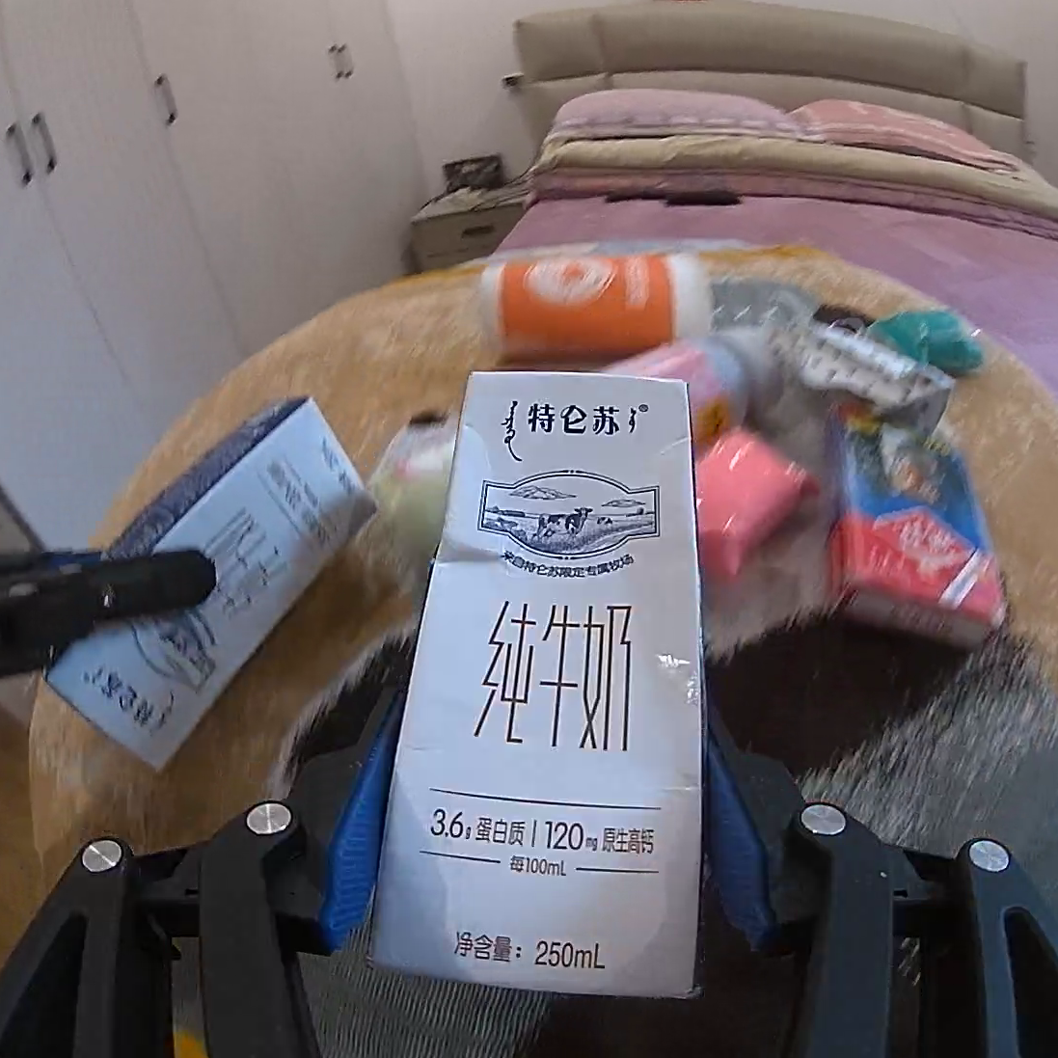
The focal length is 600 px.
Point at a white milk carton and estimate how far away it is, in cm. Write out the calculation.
Position in the image: (551, 668)
Opposite edges: (409, 677), (703, 689)
Apparent size = √((703 - 409)² + (689 - 677)²) = 294 px
True size ≈ 5.2 cm
Distance = focal length × true size / apparent size = 600 × 5.2 / 294 = 10.6 cm
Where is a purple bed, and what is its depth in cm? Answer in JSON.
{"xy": [885, 256], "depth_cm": 88.9}
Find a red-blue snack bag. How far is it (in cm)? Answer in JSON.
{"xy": [907, 524], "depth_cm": 16.7}
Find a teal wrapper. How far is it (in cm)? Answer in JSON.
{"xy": [927, 333], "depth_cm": 24.1}
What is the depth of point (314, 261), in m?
1.46
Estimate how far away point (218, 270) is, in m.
1.10
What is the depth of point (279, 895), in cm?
6.4
